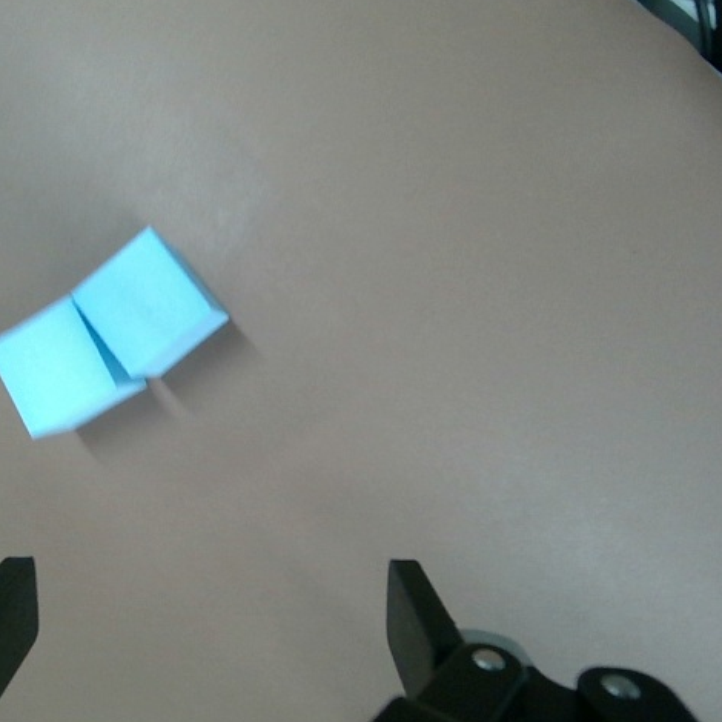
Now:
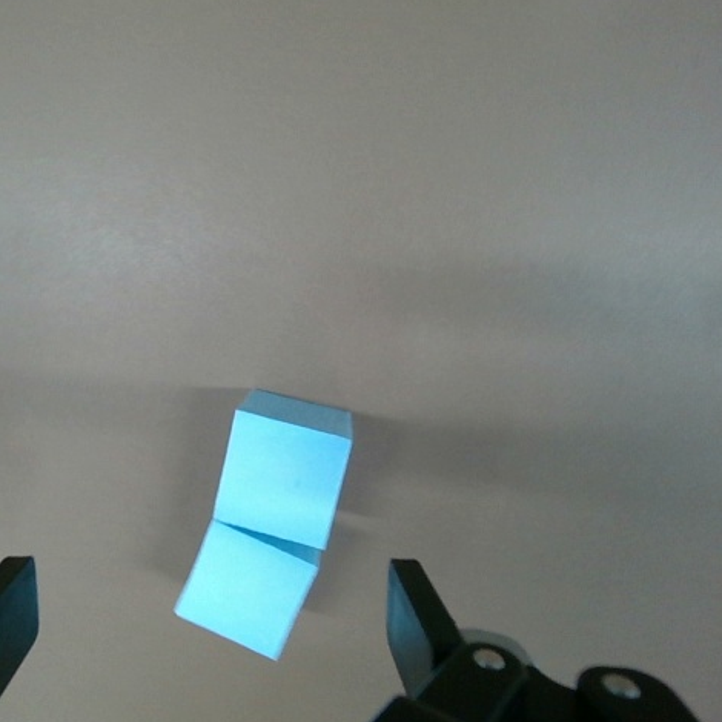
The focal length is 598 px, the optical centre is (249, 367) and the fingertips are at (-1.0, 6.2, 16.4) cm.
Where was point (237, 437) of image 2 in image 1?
[133, 250]
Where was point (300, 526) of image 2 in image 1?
[127, 346]
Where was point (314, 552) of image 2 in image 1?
[121, 373]
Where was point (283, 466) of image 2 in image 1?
[149, 293]
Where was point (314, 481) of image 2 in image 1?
[163, 321]
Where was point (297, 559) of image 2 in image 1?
[105, 369]
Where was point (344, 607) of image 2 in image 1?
[114, 460]
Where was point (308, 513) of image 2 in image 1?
[140, 342]
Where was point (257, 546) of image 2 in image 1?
[85, 338]
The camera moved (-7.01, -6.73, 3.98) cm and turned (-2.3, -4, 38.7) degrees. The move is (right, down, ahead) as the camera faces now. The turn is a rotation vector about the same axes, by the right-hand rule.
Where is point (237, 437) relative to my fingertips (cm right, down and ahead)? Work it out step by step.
Same point in image 1: (133, 250)
Lens distortion: small
Corrected for the turn = (133, 250) rotated by (2.3, 4, -38.7) degrees = (117, 313)
Shift in y = 313 − 437 = -124 px
Pixels from centre = 313 − 367 = -54 px
Depth = (focal length × move down − pixels from centre × move ahead) / shift = (598 × (-6.73) − (-54) × 3.98) / (-124) = (-4024.54 − (-214.92)) / (-124) = -3809.62 / (-124) = 30.7 cm
Right of the camera = (x − centre x) × depth / focal length = (237 − 249) × 30.7 / 598 = -0.6 cm
Down from the camera = (y − centre y) × depth / focal length = (437 − 367) × 30.7 / 598 = 3.6 cm
From the fingertips = (right, down, depth) − fingertips = (-0.6, 3.6, 30.7) − (-1.0, 6.2, 16.4) = (0.4, -2.6, 14.3) cm
Between the fingers? no
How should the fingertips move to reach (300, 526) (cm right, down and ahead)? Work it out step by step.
Same point in image 1: (127, 346)
Lens distortion: small
Corrected for the turn = (127, 346) rotated by (2.3, 4, -38.7) degrees = (173, 391)
Shift in y = 391 − 526 = -135 px
Pixels from centre = 391 − 367 = 24 px
Depth = (focal length × move down − pixels from centre × move ahead) / shift = (598 × (-6.73) − 24 × 3.98) / (-135) = (-4024.54 − 95.52) / (-135) = -4120.06 / (-135) = 30.5 cm
Right of the camera = (x − centre x) × depth / focal length = (300 − 249) × 30.5 / 598 = 2.6 cm
Down from the camera = (y − centre y) × depth / focal length = (526 − 367) × 30.5 / 598 = 8.1 cm
From the fingertips = (right, down, depth) − fingertips = (2.6, 8.1, 30.5) − (-1.0, 6.2, 16.4) = (3.6, 1.9, 14.1) cm
Between the fingers? no
